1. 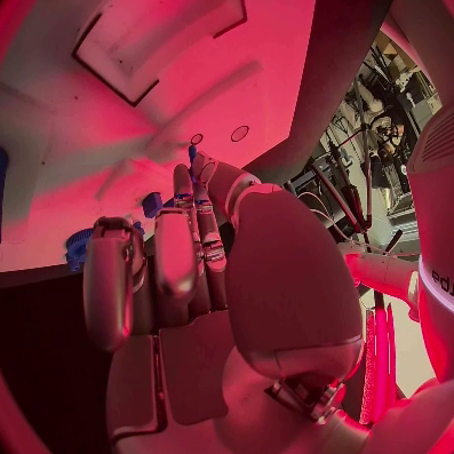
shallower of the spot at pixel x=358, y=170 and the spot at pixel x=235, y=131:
The spot at pixel x=235, y=131.
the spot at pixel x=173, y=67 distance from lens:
7.0 centimeters.
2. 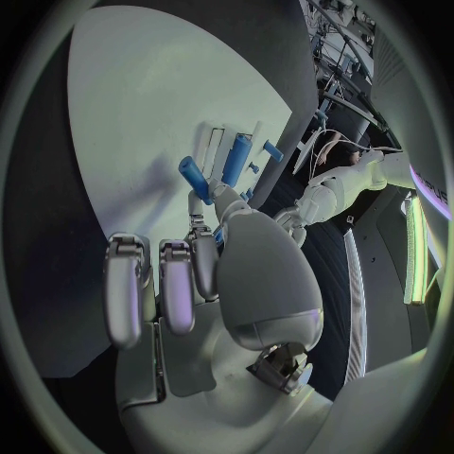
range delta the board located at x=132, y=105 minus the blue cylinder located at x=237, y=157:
-9.6 centimeters.
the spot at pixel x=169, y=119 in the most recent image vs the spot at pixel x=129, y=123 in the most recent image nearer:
The spot at pixel x=129, y=123 in the most recent image.
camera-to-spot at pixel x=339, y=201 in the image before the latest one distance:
53.0 centimeters.
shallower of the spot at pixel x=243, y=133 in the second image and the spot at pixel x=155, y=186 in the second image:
The spot at pixel x=155, y=186 in the second image.
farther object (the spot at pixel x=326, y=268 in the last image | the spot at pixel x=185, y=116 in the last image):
The spot at pixel x=326, y=268 in the last image.
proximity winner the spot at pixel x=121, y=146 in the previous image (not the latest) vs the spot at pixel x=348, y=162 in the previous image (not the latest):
The spot at pixel x=121, y=146 in the previous image (not the latest).
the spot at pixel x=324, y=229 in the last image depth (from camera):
163.1 centimeters.
